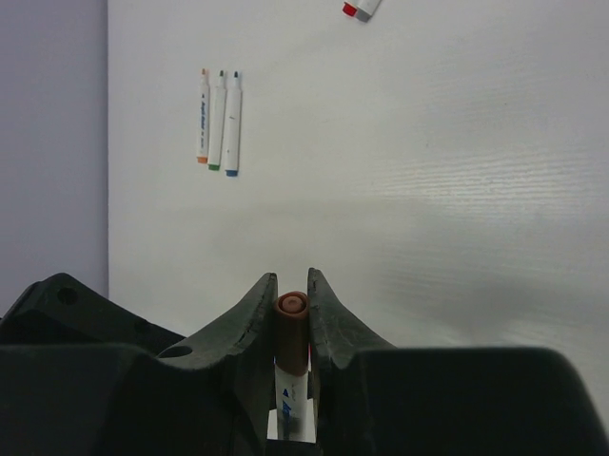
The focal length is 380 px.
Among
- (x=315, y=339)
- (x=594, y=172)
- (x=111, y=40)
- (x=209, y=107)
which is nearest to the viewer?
(x=315, y=339)

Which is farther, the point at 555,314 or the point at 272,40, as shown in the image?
the point at 272,40

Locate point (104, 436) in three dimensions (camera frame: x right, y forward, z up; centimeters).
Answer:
(-1.7, 3.0, -1.7)

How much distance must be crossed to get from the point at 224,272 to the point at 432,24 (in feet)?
1.038

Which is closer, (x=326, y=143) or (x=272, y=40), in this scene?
(x=326, y=143)

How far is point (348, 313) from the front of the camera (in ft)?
0.322

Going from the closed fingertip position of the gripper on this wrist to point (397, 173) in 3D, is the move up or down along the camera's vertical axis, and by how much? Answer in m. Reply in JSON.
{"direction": "up", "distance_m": 0.060}

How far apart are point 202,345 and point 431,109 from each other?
0.743 ft

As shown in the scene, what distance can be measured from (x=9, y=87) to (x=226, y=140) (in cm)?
47.3

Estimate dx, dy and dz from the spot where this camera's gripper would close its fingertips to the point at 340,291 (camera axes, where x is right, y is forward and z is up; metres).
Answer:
(0.033, 0.159, -0.030)

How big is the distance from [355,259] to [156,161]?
1.278 feet

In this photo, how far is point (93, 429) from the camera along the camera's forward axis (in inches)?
1.21

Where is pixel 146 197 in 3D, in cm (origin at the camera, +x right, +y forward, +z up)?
(-25.1, 58.5, 5.3)

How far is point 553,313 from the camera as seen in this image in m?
0.200

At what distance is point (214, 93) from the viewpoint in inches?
17.23

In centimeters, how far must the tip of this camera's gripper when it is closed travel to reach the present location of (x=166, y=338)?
6.9

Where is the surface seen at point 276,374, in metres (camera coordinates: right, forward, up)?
(-0.011, 0.136, -0.053)

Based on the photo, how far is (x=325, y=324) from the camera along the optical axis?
91 mm

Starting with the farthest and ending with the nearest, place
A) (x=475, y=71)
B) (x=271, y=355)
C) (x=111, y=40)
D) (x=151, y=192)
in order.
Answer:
(x=111, y=40) > (x=151, y=192) > (x=475, y=71) > (x=271, y=355)

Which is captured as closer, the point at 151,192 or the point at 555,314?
the point at 555,314

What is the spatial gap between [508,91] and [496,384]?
227 millimetres

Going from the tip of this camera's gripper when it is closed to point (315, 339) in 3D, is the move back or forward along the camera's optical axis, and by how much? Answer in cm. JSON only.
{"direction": "back", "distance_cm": 6.6}

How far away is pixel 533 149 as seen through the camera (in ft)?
0.675

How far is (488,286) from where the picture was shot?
0.224 meters

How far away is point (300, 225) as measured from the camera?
13.41 inches

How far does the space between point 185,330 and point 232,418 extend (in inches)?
18.85

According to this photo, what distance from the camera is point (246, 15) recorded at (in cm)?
39.3
